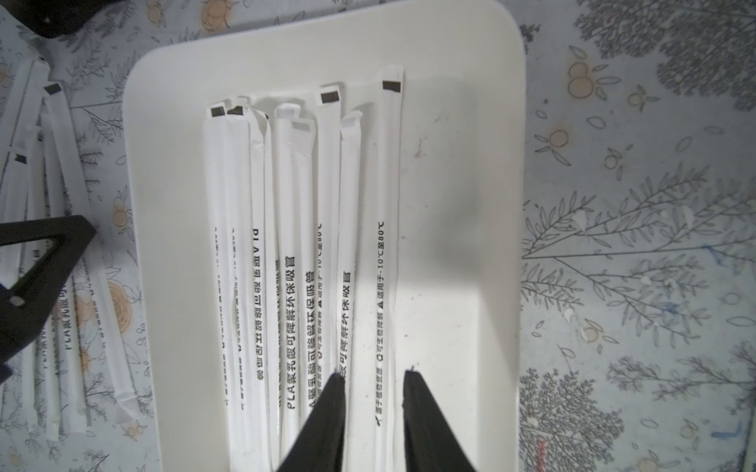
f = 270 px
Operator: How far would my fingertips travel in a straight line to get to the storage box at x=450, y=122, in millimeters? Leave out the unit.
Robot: 122
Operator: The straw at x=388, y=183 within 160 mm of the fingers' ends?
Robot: Yep.
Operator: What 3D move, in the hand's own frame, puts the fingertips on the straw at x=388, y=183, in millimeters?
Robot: right 7 / up 46 / forward 81
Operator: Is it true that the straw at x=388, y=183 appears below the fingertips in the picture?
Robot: Nope.
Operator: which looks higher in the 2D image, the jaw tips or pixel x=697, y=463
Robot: The jaw tips.
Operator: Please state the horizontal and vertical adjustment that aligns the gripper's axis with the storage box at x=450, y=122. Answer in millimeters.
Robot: right 39 / up 76
